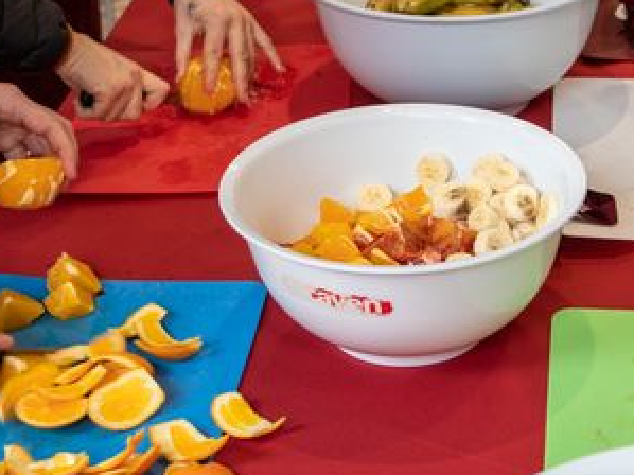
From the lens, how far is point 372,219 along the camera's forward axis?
112 centimetres

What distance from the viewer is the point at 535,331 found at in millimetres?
1058

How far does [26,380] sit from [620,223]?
1.92 feet

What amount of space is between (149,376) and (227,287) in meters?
0.16

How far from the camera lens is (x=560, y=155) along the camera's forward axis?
109cm

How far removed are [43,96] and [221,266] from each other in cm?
122

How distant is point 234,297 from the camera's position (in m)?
1.14

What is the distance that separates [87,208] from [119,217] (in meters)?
0.04

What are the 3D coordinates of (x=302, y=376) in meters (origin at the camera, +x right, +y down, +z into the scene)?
(-0.01, 0.12, 1.04)

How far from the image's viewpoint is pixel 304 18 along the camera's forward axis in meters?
1.73

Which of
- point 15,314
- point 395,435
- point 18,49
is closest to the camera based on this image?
point 395,435

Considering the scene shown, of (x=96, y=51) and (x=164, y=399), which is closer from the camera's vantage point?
(x=164, y=399)

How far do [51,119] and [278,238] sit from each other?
13.7 inches

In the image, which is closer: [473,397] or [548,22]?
[473,397]

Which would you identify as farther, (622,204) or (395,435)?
(622,204)

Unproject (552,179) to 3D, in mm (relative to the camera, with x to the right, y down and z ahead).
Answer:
(218, -54, 1095)

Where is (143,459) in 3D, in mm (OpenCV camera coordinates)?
(-130, 167, 936)

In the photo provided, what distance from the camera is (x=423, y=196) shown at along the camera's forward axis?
1.14 m

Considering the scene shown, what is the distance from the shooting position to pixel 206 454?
946 mm

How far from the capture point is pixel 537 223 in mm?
1060

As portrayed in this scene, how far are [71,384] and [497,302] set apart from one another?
0.36 m

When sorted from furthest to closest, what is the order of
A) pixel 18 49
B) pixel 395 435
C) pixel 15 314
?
pixel 18 49 → pixel 15 314 → pixel 395 435

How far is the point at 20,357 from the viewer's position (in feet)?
3.52
